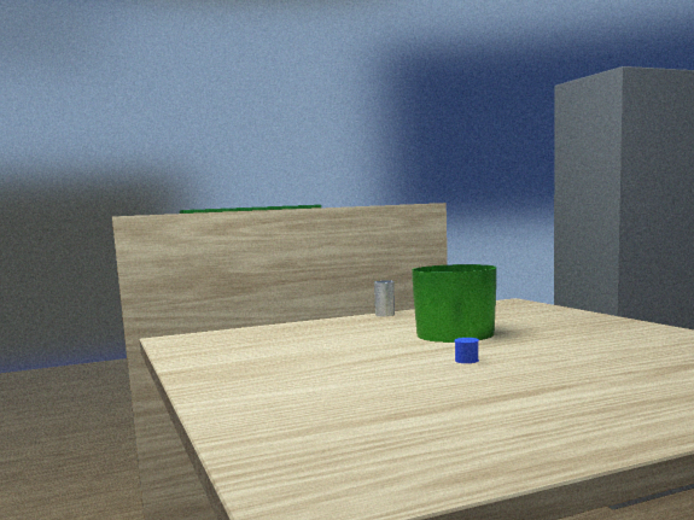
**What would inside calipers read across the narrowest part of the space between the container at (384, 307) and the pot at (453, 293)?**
172mm

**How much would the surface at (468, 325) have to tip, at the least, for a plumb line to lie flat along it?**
3 deg

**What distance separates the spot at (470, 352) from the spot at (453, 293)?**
155mm

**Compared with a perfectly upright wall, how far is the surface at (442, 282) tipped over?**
2 deg

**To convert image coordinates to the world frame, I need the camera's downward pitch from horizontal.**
4 deg

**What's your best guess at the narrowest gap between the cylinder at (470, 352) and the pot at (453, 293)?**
111mm

